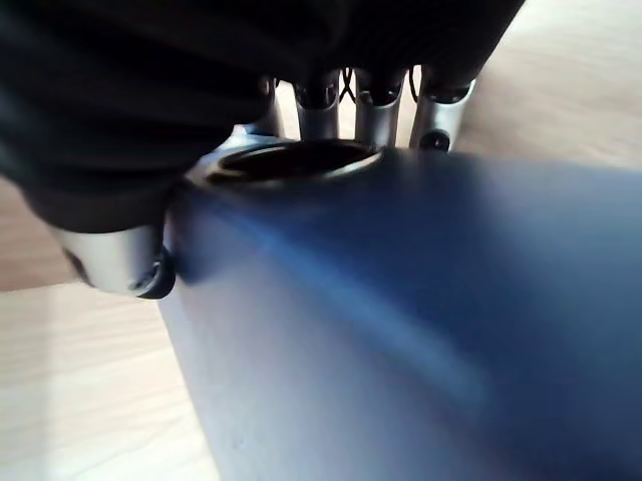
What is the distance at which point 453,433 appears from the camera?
0.04 meters

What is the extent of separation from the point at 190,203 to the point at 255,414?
5.8 centimetres

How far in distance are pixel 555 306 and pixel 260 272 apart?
0.149 ft

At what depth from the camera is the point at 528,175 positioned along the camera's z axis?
0.08 metres

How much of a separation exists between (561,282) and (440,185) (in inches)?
1.42

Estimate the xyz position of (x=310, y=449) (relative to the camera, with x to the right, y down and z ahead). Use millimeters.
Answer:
(1, 38, 63)

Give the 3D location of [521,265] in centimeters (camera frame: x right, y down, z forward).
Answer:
(3.3, 0.1, 4.8)

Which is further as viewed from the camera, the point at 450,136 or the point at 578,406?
the point at 450,136

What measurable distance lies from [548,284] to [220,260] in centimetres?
6.3

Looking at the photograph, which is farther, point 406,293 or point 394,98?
point 394,98

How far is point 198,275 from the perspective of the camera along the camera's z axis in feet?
0.30

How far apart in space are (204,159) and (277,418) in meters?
0.07

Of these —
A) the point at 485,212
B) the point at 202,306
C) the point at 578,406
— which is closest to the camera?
the point at 578,406

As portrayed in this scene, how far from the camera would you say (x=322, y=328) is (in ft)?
0.16

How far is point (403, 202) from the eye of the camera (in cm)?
6.7

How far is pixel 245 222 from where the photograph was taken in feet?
0.20

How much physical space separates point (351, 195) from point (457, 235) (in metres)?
0.03

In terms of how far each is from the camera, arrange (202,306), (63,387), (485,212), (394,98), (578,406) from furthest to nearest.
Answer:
(63,387) → (394,98) → (202,306) → (485,212) → (578,406)

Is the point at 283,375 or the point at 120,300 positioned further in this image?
the point at 120,300

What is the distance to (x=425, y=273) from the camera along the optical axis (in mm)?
47

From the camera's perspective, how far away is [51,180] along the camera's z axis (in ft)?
0.20

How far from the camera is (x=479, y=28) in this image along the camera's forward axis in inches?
2.73

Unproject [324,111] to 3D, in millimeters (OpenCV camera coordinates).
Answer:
(8, -59, 129)
